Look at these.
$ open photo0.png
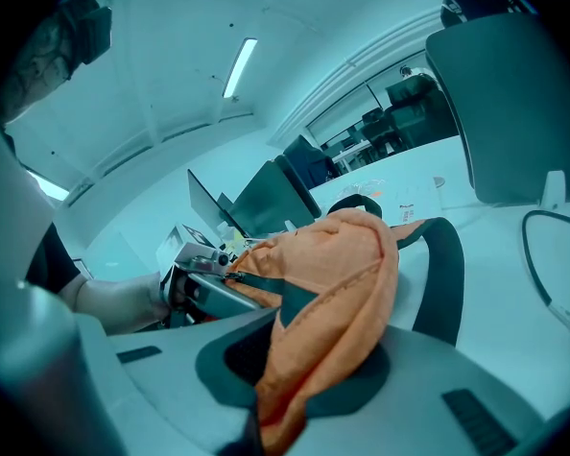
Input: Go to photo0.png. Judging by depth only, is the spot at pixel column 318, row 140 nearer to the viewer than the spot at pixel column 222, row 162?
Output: No.
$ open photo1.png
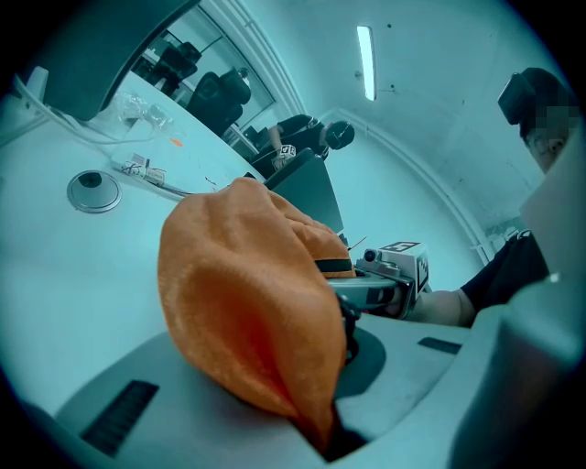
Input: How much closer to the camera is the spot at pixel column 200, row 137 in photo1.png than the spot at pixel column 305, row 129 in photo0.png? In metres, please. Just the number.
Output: 2.71
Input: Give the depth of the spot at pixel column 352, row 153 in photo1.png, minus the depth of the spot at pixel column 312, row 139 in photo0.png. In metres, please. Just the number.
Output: -0.89
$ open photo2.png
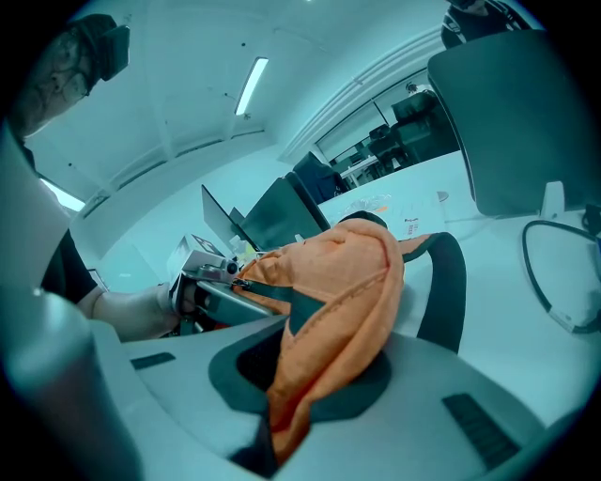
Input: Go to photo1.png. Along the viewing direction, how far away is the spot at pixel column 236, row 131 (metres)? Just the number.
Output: 1.95
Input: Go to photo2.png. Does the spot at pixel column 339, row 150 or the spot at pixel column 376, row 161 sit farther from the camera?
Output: spot at pixel column 339, row 150
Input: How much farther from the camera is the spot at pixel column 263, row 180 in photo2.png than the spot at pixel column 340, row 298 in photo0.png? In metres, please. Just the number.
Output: 2.85
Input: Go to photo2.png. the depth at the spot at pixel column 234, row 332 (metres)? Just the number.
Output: 0.07
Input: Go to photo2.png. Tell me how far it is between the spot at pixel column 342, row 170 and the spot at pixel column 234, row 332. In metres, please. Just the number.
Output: 3.51
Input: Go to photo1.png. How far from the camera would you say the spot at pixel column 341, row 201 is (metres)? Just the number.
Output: 2.23
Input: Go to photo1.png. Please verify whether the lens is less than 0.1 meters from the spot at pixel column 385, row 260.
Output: No.
